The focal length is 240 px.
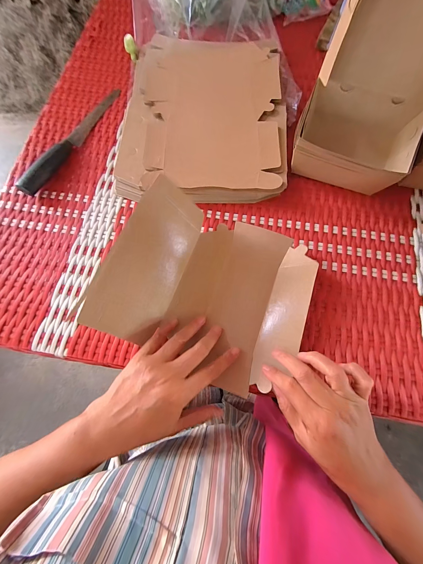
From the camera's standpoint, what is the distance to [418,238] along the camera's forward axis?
33.9cm

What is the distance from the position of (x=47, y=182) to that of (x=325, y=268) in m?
0.434

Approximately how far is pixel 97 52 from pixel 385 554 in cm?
81.3

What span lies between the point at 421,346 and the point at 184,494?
0.309 meters

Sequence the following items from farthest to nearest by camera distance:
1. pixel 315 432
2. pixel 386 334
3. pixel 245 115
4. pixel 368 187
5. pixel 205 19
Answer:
pixel 205 19 → pixel 245 115 → pixel 368 187 → pixel 386 334 → pixel 315 432

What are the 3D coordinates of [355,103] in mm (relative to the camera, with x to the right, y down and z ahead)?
(191, -237, 322)

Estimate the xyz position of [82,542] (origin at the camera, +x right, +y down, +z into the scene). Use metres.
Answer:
(-0.090, 0.181, 0.169)

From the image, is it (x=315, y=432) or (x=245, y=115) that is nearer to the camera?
(x=315, y=432)

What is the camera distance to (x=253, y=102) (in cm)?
38.7

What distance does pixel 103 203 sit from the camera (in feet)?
1.213

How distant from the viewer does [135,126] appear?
0.386 metres

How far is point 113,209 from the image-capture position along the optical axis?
1.206 feet

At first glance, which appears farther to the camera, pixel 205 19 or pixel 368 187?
pixel 205 19

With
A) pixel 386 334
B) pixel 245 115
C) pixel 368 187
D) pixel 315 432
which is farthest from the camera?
pixel 245 115

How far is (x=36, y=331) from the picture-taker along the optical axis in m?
0.305

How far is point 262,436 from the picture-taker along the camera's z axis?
0.283 meters

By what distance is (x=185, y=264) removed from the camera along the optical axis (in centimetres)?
32.4

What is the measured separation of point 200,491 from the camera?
8.40 inches

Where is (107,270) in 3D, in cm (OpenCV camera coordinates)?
(-11.3, -1.3, 26.3)

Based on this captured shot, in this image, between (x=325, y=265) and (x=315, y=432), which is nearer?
(x=315, y=432)

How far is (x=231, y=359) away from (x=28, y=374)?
42.45 inches

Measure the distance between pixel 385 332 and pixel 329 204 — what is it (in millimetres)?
191

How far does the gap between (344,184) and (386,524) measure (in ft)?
1.276
